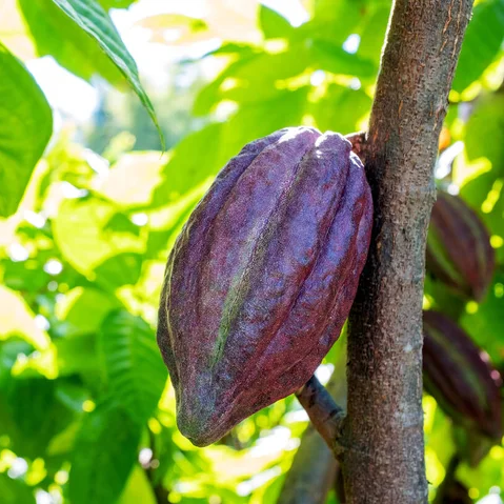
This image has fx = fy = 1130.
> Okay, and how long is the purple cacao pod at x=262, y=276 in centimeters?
17.3 centimetres
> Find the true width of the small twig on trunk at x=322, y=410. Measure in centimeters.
1.7 centimetres
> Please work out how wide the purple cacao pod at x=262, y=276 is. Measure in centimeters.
9.6 centimetres
